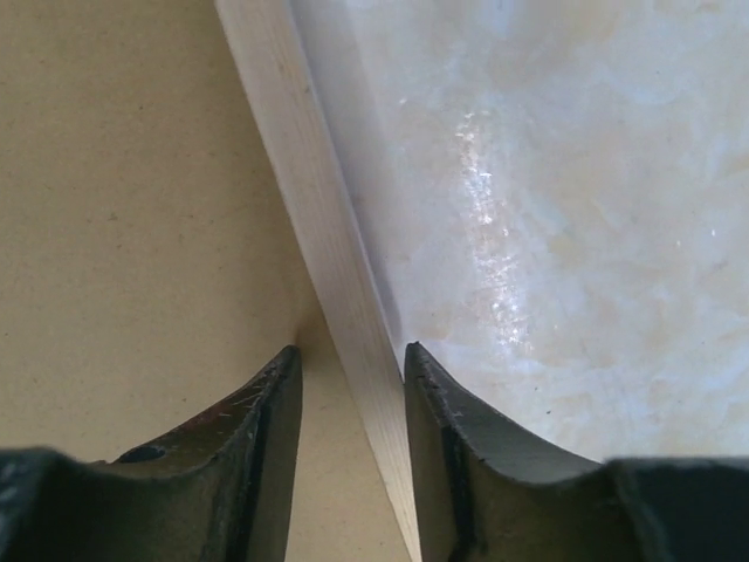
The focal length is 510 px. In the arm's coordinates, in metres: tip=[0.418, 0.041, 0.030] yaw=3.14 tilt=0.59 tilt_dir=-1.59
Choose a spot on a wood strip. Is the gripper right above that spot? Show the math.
Wood strip: at (375, 395)
Going straight down, the gripper lands at: (353, 346)
Error right in the image ≈ 0.007 m
Error up in the image ≈ -0.018 m
Image right, in the arm's axes = (cos(yaw), sin(yaw)) = (cos(3.14), sin(3.14)) = (-1.000, 0.002)
Image up, in the arm's axes = (-sin(yaw), cos(yaw)) = (-0.002, -1.000)
Move = error right × image right + error up × image up = 0.007 × (-1.000, 0.002) + (-0.018) × (-0.002, -1.000) = (-0.007, 0.018) m
Goal = tip + move = (0.418, 0.041) + (-0.007, 0.018) = (0.411, 0.059) m
Length of the move = √((-0.007)² + 0.018²) = 0.019 m
Lined up (within 0.02 m)? 0.019 < 0.02, so yes
